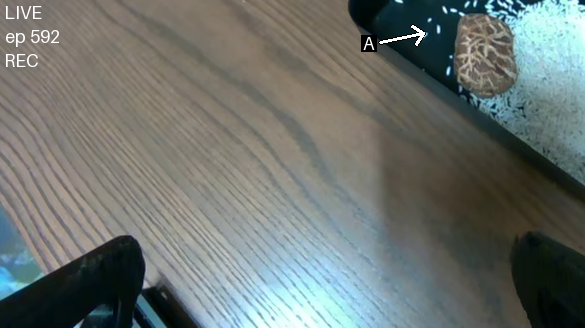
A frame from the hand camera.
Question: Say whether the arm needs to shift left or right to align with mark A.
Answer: Right.

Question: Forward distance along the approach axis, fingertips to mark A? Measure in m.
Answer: 0.230 m.

